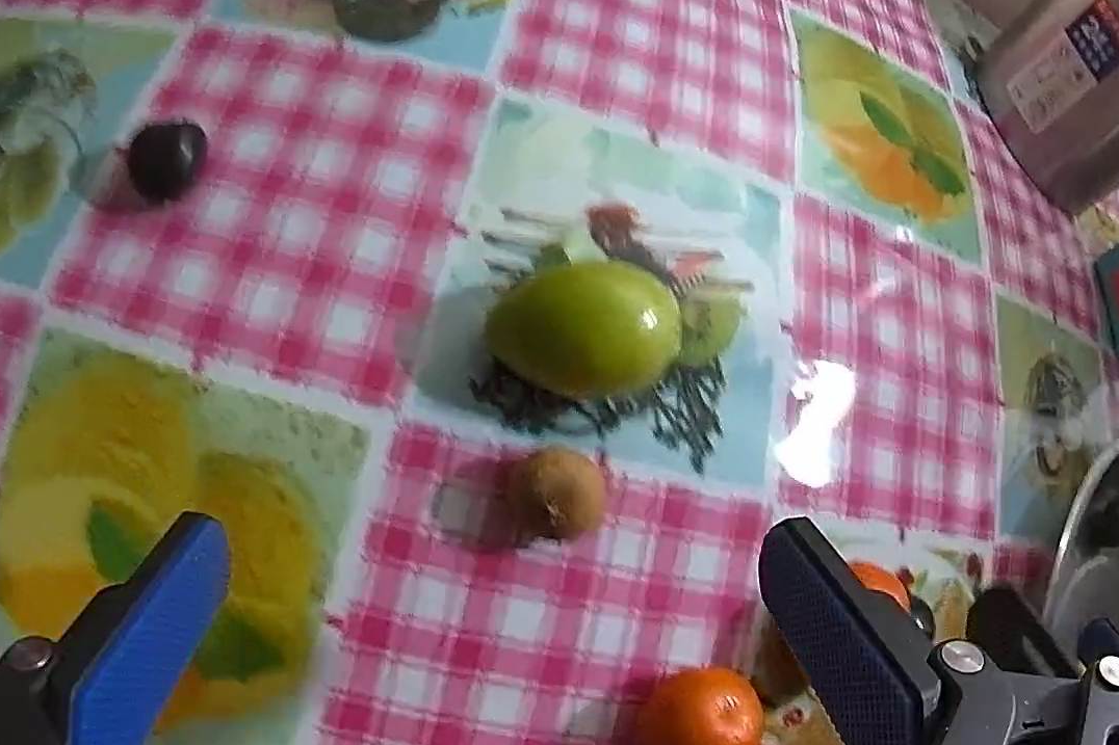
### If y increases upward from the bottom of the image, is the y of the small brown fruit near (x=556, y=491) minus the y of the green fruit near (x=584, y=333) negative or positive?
negative

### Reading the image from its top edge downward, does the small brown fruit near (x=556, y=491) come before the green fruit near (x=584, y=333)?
no

